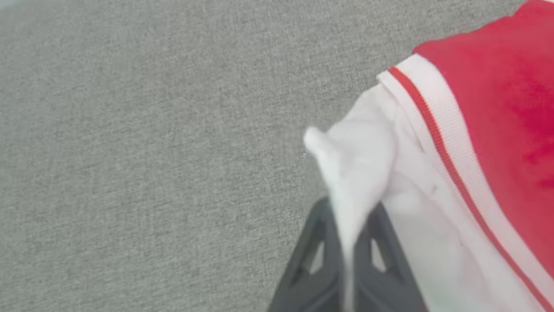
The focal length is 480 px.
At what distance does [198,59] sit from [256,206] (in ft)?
0.315

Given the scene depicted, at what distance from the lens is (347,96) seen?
0.712 feet

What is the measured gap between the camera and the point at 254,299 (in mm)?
185

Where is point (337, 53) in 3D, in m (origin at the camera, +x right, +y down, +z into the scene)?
(0.030, -0.050, 0.233)

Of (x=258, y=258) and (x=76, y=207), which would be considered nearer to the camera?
(x=258, y=258)

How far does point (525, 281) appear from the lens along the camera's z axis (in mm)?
154

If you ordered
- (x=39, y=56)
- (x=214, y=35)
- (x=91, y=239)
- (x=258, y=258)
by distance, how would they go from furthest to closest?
1. (x=39, y=56)
2. (x=214, y=35)
3. (x=91, y=239)
4. (x=258, y=258)

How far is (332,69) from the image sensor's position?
0.228 m

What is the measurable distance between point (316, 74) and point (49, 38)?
0.179m

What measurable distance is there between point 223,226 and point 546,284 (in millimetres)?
129

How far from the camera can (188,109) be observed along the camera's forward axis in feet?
0.800

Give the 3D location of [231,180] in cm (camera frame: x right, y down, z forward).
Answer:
(-2.0, 1.1, 21.4)

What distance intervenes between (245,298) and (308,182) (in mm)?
53

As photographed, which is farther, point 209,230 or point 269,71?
point 269,71

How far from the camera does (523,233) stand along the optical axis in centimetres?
16.2

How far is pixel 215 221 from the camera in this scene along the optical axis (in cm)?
20.7

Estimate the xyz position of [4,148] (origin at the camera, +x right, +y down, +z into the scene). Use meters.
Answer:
(-0.142, -0.003, 0.274)

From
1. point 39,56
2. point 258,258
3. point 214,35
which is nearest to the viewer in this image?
point 258,258

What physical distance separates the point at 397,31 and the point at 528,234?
0.118 meters

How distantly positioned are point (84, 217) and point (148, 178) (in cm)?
3.3

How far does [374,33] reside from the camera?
23.2 cm

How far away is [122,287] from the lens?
0.207 meters

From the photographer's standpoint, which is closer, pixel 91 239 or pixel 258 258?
pixel 258 258
